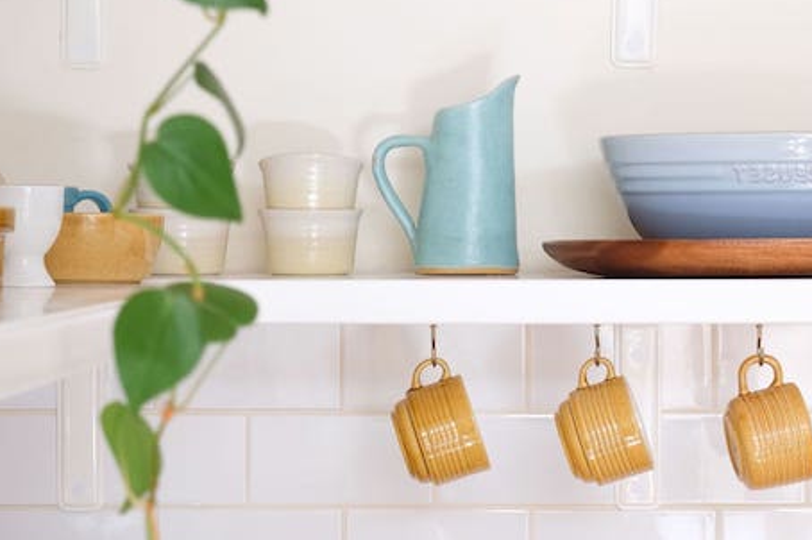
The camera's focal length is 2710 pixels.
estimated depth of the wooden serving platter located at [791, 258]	2.0 m
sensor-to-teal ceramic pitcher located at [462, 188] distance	2.0 m
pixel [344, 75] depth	2.2 m
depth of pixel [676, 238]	2.0 m
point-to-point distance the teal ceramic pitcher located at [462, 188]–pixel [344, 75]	0.2 m
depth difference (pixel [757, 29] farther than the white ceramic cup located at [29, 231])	0.4 m
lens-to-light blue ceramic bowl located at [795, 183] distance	2.0 m
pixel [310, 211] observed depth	2.0 m
